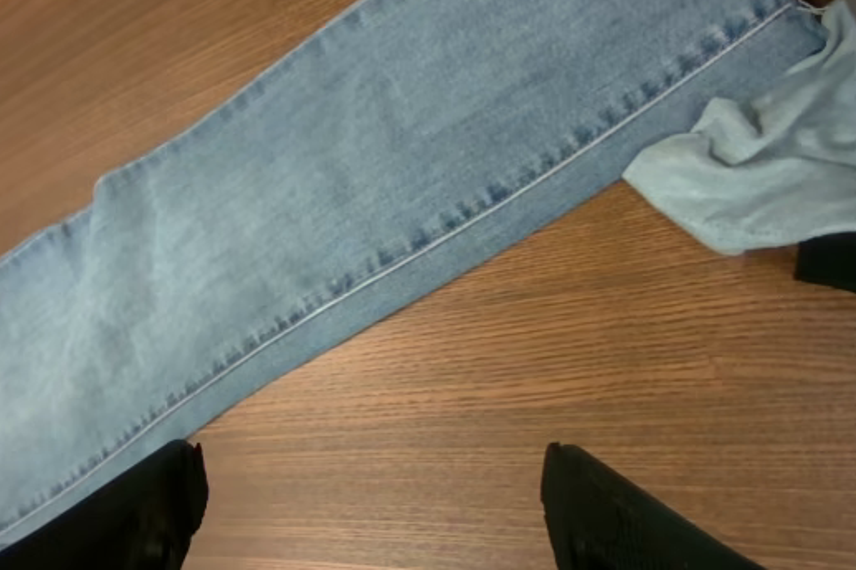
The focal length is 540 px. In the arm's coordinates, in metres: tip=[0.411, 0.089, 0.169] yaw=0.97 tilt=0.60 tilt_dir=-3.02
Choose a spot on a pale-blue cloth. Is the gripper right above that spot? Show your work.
Pale-blue cloth: pixel (784, 157)
Where the gripper would land: (527, 348)
Gap right in the image ≈ 0.100 m
Gap up in the image ≈ 0.083 m
Image right, in the arm's axes = (cos(yaw), sin(yaw)) = (cos(0.97), sin(0.97)) = (0.565, 0.825)
Image up, in the arm's axes = (-sin(yaw), cos(yaw)) = (-0.825, 0.565)
Move = gap right × image right + gap up × image up = 0.100 × (0.565, 0.825) + 0.083 × (-0.825, 0.565) = (-0.012, 0.129) m
Goal = tip + move = (0.411, 0.089) + (-0.012, 0.129) = (0.399, 0.218) m
Distance to move = √((-0.012)² + 0.129²) = 0.130 m
Lined up (within 0.02 m)? 0.130 ≥ 0.02, so no
